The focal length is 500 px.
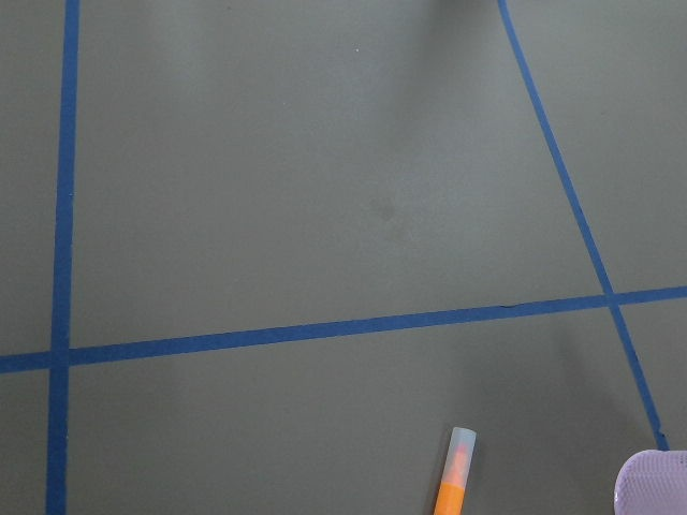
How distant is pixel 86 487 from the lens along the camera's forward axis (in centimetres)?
27.2

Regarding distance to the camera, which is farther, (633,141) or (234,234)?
(633,141)

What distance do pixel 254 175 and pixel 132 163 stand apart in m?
0.084

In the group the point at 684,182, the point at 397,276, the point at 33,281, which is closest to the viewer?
the point at 33,281

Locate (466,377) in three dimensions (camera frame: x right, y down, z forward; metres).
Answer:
(0.087, 0.083, 0.352)

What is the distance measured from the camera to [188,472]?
0.287 metres

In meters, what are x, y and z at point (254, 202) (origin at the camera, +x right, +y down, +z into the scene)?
(-0.064, -0.042, 0.360)

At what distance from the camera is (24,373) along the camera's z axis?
11.17 inches

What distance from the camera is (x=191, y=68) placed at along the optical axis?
1.276 feet

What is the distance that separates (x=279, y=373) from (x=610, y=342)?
26.2cm

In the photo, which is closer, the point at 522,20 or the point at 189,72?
the point at 189,72

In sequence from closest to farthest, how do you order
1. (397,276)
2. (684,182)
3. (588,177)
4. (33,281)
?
(33,281) < (397,276) < (588,177) < (684,182)

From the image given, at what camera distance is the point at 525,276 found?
15.57 inches

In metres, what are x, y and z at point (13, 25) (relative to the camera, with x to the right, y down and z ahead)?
(-0.243, -0.173, 0.364)

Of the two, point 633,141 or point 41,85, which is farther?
point 633,141

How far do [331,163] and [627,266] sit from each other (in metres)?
0.268

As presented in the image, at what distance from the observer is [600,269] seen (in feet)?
1.367

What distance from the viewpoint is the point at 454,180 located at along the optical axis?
41.3 cm

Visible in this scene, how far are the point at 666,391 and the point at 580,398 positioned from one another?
0.081 meters

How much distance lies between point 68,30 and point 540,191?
0.399 meters

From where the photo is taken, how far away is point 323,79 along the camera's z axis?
41.7cm

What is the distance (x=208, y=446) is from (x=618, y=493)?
27.7cm

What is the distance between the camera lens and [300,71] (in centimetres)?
41.4
